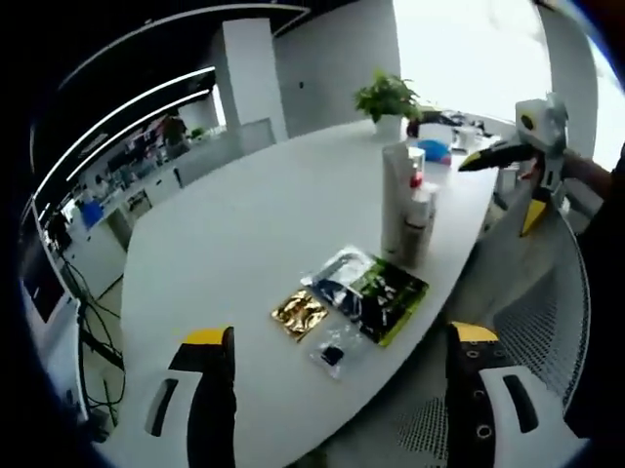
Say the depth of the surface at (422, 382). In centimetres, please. 18.1 centimetres.
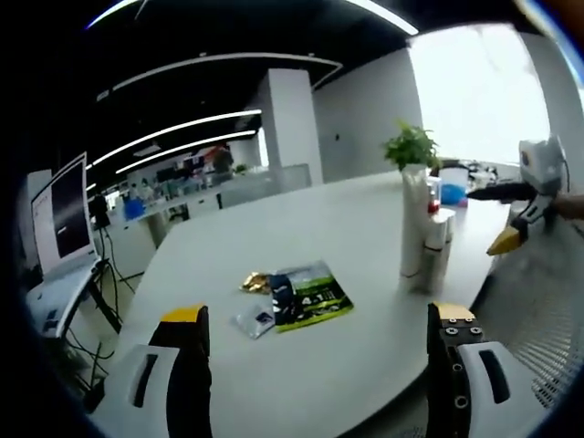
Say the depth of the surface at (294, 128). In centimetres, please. 259.3 centimetres.
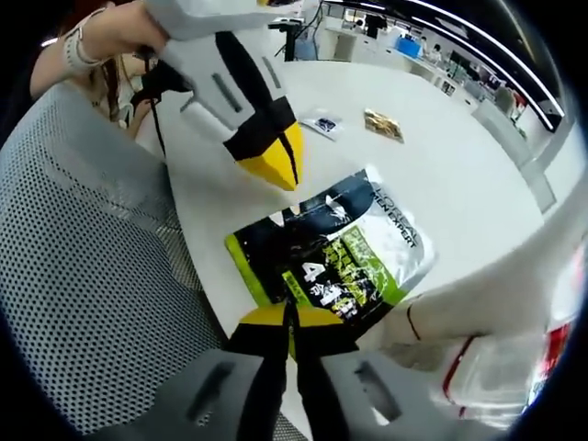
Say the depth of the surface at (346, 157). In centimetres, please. 19.8 centimetres.
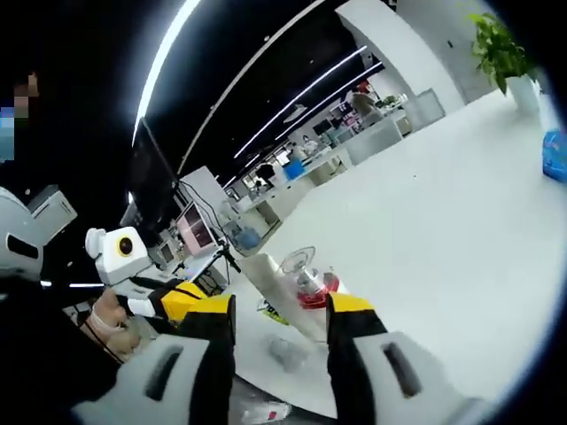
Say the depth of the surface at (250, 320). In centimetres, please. 38.9 centimetres.
